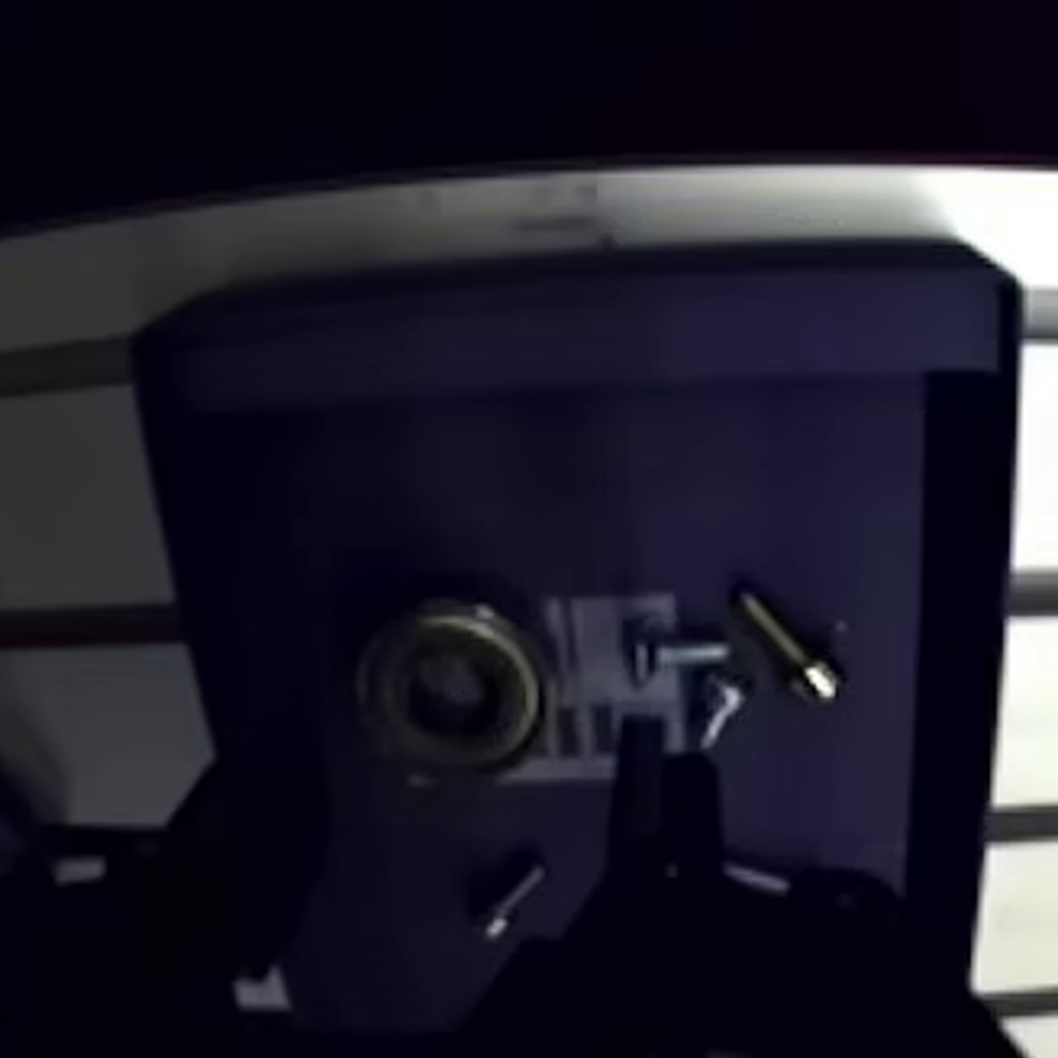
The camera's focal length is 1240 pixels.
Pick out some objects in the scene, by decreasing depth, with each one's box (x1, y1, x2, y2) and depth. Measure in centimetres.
- brass metal ring: [358, 600, 552, 777]; 21.2 cm
- metal bolt: [629, 626, 732, 687]; 20.7 cm
- metal bolt: [732, 590, 842, 703]; 20.2 cm

